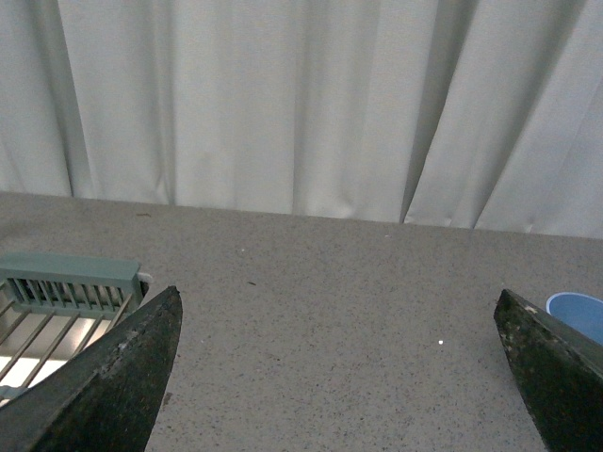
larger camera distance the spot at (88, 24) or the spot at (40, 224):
the spot at (40, 224)
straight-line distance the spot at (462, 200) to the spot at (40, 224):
69.4 centimeters
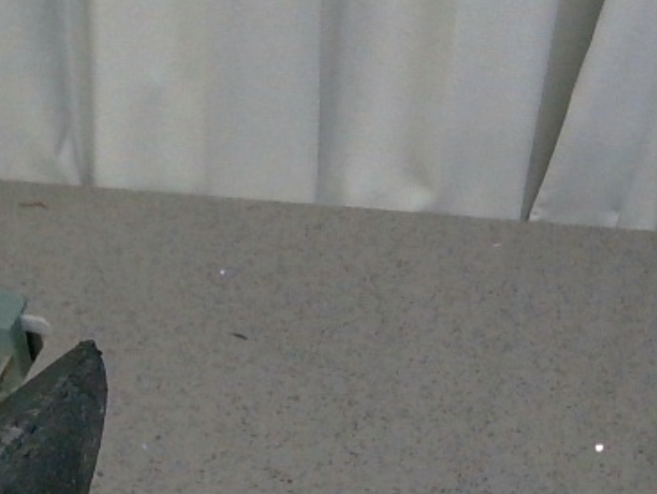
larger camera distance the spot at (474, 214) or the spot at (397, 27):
the spot at (474, 214)
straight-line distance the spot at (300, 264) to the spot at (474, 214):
17.8 centimeters
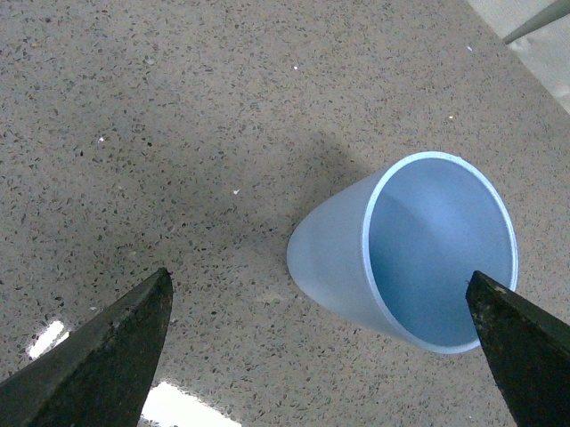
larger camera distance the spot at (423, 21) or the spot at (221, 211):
the spot at (423, 21)
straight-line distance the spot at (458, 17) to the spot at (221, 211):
29.1 centimeters
